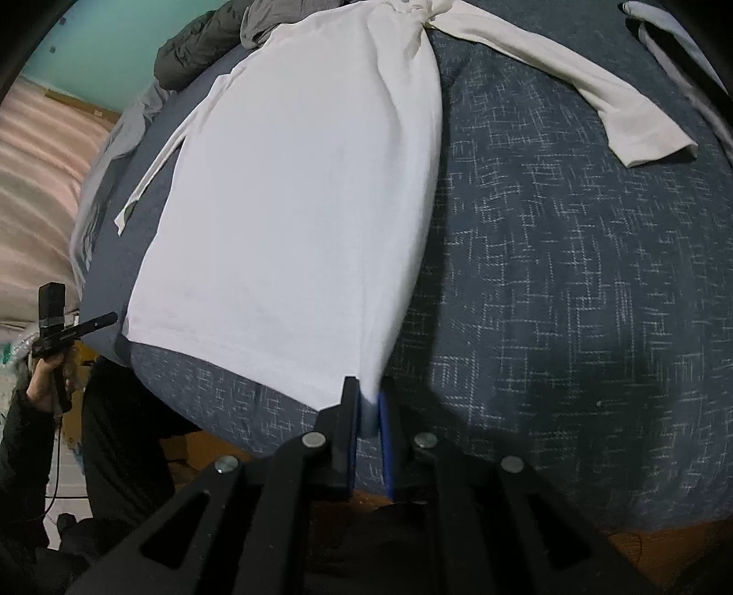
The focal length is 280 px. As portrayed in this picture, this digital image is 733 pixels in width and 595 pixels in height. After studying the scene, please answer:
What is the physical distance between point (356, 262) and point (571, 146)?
172mm

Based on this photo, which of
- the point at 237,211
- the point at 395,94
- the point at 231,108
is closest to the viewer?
the point at 395,94

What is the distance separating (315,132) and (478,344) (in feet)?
0.79

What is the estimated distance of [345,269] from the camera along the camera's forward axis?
0.586 feet

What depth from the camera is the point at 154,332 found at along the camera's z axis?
287mm

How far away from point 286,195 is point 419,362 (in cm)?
17.8

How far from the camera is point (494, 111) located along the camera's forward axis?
0.16 metres

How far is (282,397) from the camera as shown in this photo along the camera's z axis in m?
0.18

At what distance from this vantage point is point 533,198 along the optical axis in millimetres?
136

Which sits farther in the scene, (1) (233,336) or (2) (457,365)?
(1) (233,336)

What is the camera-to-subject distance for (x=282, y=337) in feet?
0.62

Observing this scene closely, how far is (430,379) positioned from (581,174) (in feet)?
0.52

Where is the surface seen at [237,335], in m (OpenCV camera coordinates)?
(-0.105, 0.018, 0.212)

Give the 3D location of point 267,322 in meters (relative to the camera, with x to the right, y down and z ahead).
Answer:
(-0.074, 0.007, 0.198)

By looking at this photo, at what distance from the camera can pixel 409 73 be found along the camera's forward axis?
20.0cm

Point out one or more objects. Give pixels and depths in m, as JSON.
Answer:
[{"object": "shirt", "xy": [298, 206], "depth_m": 0.212}]

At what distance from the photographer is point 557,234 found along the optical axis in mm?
125

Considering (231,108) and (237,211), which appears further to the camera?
(231,108)
